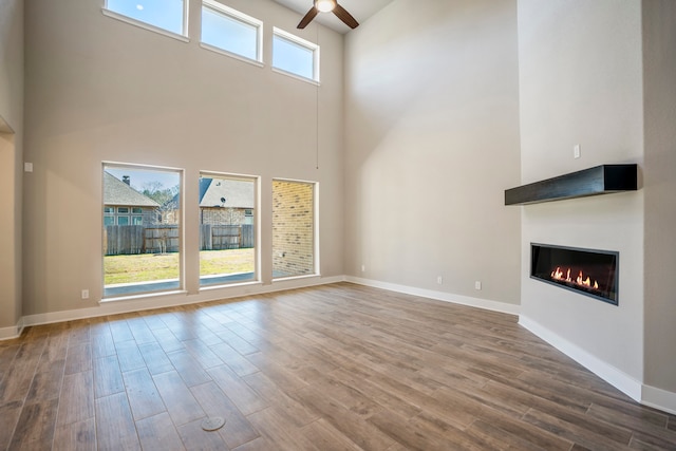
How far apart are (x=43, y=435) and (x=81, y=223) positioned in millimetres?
3339

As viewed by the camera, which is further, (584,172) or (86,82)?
(86,82)

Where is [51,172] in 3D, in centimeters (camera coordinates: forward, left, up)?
(420, 385, 71)

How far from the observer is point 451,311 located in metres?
4.71

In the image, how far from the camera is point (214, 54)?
5516mm

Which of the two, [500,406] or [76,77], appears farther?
[76,77]

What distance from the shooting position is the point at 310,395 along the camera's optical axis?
93.4 inches

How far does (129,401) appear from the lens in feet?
7.54

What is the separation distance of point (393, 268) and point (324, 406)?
4.18 meters

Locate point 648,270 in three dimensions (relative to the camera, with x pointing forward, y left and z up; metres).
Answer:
(2.26, -2.25, -0.33)

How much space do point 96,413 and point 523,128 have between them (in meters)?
5.14

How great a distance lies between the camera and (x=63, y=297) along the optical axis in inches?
168

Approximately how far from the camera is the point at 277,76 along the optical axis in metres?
6.29

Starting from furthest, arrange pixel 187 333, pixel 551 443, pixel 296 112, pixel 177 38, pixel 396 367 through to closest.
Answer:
pixel 296 112 → pixel 177 38 → pixel 187 333 → pixel 396 367 → pixel 551 443

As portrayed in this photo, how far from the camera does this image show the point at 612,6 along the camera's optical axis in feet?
8.43

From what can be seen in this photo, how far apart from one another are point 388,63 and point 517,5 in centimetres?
248

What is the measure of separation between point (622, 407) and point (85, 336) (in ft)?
17.1

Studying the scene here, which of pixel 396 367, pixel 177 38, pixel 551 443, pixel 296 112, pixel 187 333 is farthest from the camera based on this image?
pixel 296 112

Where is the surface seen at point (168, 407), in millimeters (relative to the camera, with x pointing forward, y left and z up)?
(2221, 1206, -1292)

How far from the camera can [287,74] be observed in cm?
643

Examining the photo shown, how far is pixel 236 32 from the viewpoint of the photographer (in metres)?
5.91

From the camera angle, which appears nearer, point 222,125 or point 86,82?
point 86,82

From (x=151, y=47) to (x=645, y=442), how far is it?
702 centimetres
